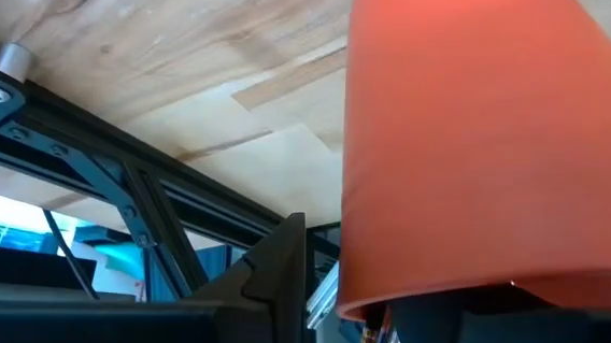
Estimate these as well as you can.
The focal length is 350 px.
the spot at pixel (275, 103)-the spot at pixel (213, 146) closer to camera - the spot at pixel (275, 103)
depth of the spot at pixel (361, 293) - 7.0 cm
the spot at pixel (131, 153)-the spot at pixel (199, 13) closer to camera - the spot at pixel (199, 13)
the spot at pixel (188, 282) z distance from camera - 25.0 cm
